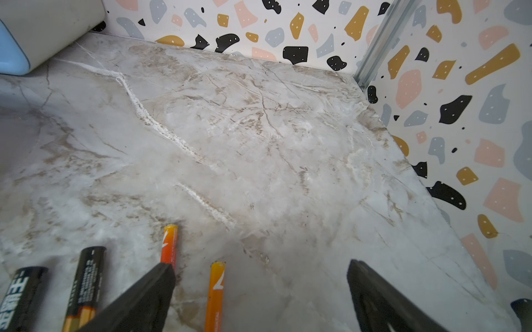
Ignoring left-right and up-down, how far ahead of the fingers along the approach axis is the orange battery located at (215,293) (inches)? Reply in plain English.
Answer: Along the gripper's pointing direction, the orange battery located at (215,293) lies ahead of the fingertips by 0.6 inches.
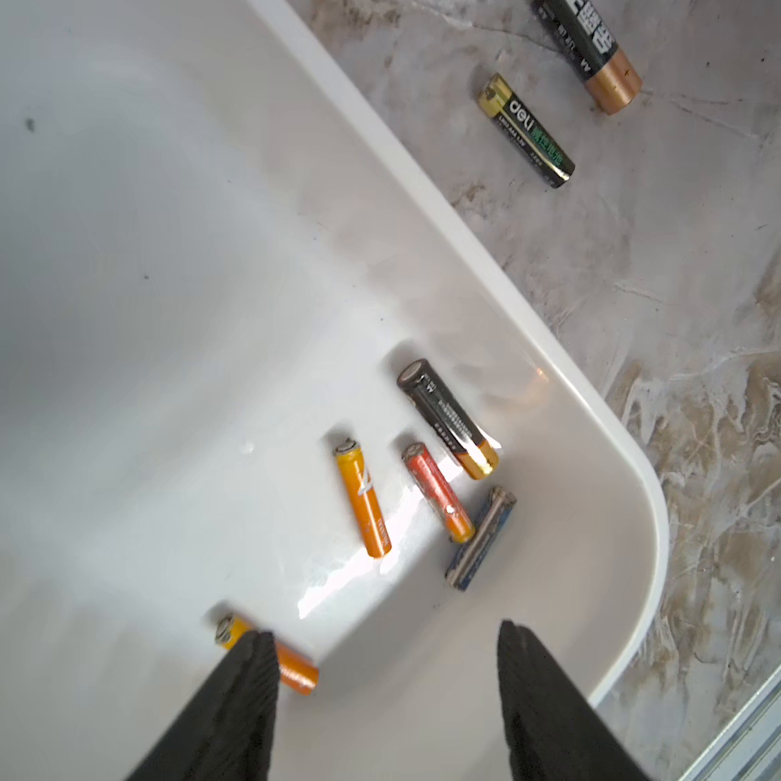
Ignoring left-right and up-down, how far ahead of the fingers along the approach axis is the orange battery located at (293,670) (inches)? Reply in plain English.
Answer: Along the gripper's pointing direction, the orange battery located at (293,670) lies ahead of the fingertips by 2.0 inches.
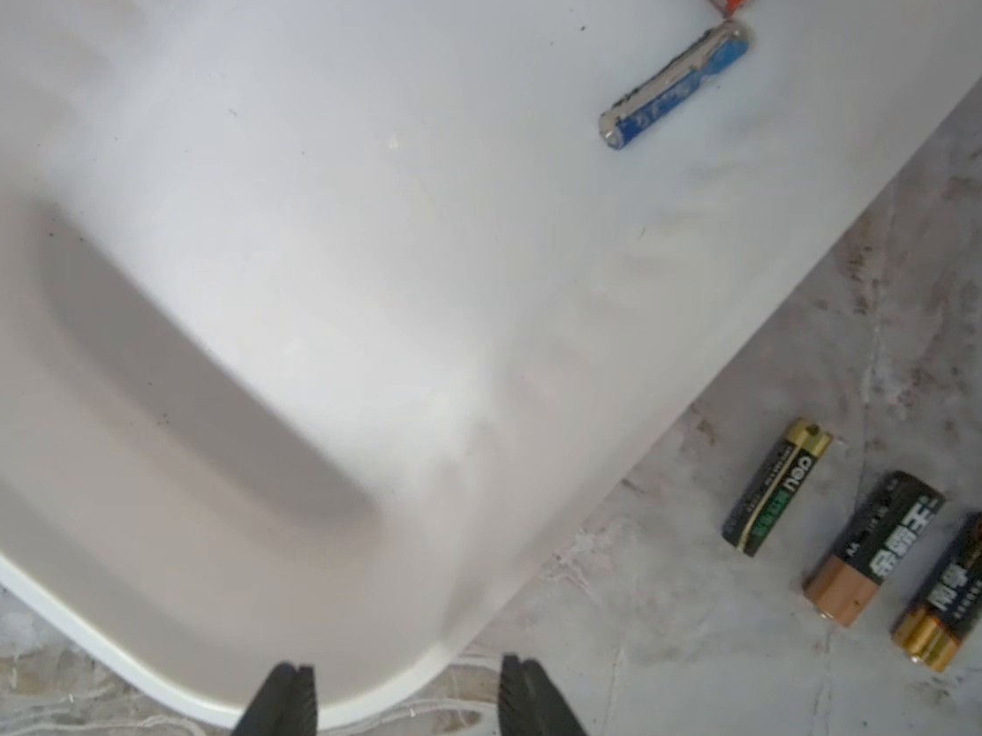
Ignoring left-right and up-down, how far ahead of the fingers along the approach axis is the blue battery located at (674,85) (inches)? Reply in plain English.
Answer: Along the gripper's pointing direction, the blue battery located at (674,85) lies ahead of the fingertips by 4.8 inches.
